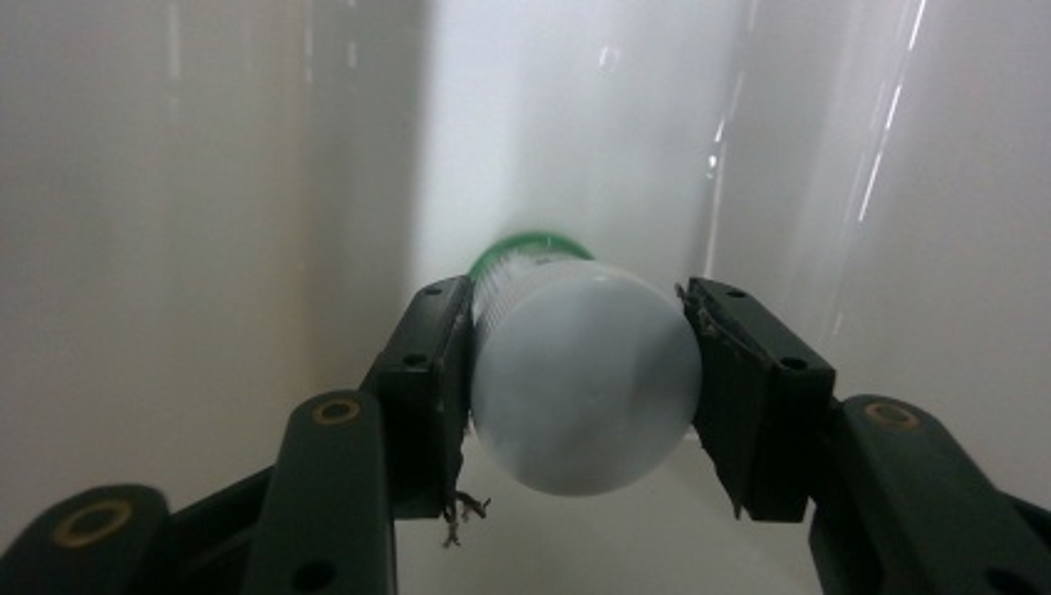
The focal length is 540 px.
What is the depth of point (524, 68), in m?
0.139
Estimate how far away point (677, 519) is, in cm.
18.2
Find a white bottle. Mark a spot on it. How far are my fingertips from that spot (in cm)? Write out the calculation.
Where the fingertips would meet: pixel (567, 328), depth ≈ 11.2 cm
White bottle: pixel (583, 378), depth ≈ 8.8 cm
Ahead = object depth - fingertip depth = 8.8 - 11.2 = -2.4 cm
Right of the fingertips ≈ 0.1 cm
Down from the fingertips ≈ 0.7 cm
Straight-line distance = √(ahead² + right² + down²) = √((-2.4)² + 0.1² + 0.7²) = 2.5 cm
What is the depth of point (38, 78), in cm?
13.5
